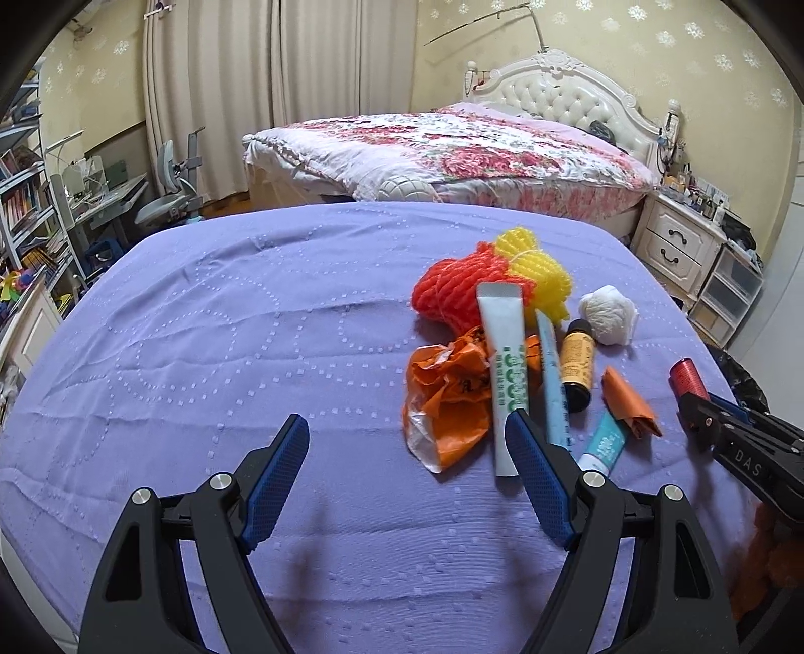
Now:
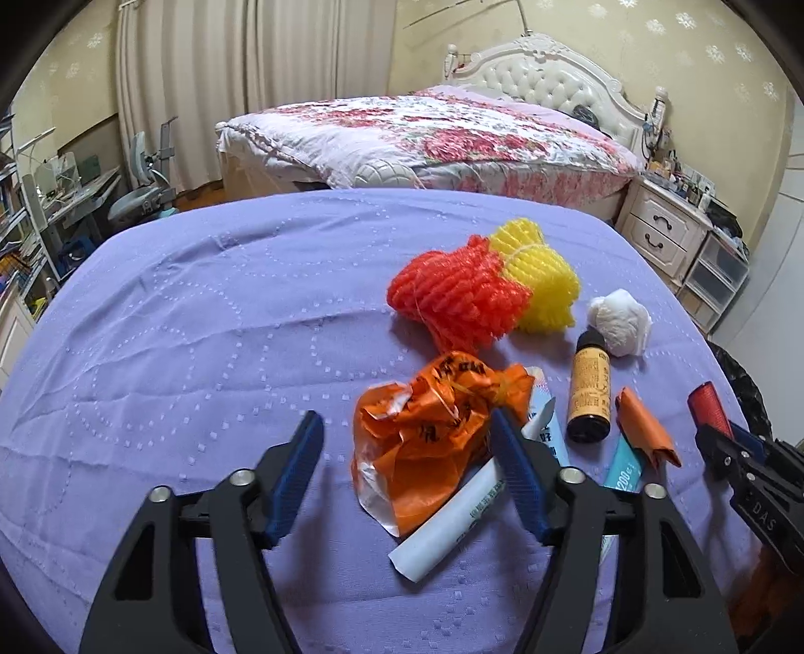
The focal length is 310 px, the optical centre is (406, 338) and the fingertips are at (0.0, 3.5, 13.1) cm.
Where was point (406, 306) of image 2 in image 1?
[429, 308]
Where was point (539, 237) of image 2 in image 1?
[534, 243]
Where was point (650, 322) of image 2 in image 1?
[636, 314]
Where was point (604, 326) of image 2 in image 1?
[592, 317]
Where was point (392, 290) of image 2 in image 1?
[416, 294]
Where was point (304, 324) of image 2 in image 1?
[333, 310]
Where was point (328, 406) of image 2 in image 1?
[351, 371]
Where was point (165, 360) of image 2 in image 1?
[208, 336]
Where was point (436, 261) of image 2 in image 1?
[453, 266]
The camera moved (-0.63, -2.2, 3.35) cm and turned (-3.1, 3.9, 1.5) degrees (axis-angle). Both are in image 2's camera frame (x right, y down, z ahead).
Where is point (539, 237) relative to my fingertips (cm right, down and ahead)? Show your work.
In image 1: (534, 243)
Lens distortion: noticeable, but triangulation still works here
With the camera's turn undone = (534, 243) rotated by (3.1, -3.9, -1.5) degrees = (509, 224)
Parallax in x = 509 − 539 = -30 px
Pixels from centre = 509 − 406 = 103 px
Depth = (focal length × move right − pixels from centre × move ahead) ÷ parallax = (310 × (-0.63) − 103 × 3.35) ÷ (-30) = (-195.3 − 345.05) ÷ (-30) = -540.35 ÷ (-30) = 18.0 cm
Right of the camera ≈ 8.7 cm
Down from the camera ≈ -6.5 cm
Offset = (right, down, depth) − fingertips = (8.7, -6.5, 18.0) − (0.0, 3.5, 13.1) = (8.7, -10.0, 4.9) cm
Between the fingers? no
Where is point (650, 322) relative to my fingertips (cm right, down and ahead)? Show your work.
In image 1: (636, 314)
Lens distortion: too large to triangulate
Estimated depth ≈ 16.3 cm
Right of the camera ≈ 16.8 cm
Down from the camera ≈ -1.1 cm
Offset = (right, down, depth) − fingertips = (16.8, -1.1, 16.3) − (0.0, 3.5, 13.1) = (16.8, -4.6, 3.2) cm
Between the fingers? no
